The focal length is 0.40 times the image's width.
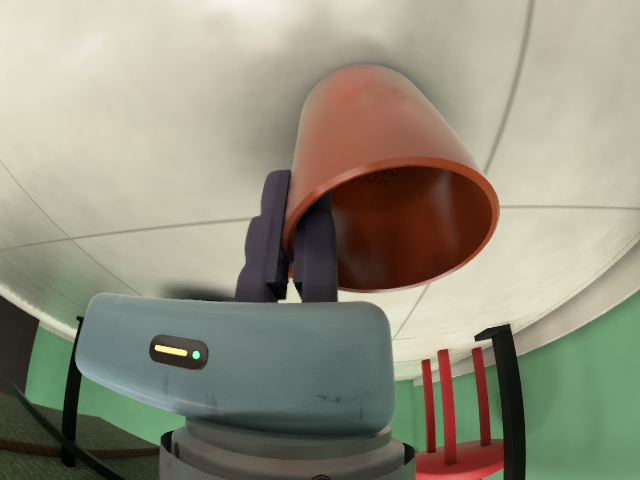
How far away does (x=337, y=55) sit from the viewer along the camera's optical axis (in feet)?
0.35

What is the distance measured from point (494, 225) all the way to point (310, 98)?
10.1cm

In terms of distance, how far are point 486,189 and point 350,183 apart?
10.2 cm

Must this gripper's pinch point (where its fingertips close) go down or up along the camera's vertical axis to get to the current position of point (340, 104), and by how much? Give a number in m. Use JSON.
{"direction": "up", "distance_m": 0.022}

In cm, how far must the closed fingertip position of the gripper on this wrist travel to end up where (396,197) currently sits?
6.1

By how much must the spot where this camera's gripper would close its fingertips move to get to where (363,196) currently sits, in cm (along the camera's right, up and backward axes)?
(3.4, -0.1, -3.7)

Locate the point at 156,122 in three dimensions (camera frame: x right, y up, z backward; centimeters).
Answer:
(-10.9, 7.8, -13.3)

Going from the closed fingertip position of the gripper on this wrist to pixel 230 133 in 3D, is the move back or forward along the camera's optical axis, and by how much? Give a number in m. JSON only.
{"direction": "forward", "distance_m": 0.031}

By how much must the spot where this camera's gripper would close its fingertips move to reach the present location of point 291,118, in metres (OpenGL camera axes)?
(-0.009, 0.045, -0.025)

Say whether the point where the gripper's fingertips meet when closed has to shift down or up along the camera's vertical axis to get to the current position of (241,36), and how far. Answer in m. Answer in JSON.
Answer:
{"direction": "up", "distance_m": 0.076}

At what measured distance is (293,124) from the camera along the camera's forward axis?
14.4 centimetres

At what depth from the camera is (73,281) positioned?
15.25 inches

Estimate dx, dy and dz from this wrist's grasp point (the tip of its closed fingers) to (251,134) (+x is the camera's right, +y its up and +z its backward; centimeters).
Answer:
(-3.6, 4.0, -3.3)

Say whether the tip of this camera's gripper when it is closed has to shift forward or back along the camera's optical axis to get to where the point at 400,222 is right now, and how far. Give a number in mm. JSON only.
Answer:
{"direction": "forward", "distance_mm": 21}

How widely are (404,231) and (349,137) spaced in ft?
0.26

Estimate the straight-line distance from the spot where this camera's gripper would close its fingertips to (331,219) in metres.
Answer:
0.04

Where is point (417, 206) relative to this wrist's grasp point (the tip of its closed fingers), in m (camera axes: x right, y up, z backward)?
(0.061, -0.009, -0.018)

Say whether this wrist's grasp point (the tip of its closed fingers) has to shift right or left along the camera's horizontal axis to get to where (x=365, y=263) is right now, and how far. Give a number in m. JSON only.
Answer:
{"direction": "right", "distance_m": 0.031}

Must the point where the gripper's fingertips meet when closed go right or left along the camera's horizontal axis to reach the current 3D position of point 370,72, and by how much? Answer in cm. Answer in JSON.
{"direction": "right", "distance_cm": 3.1}

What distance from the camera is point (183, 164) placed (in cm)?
16.5
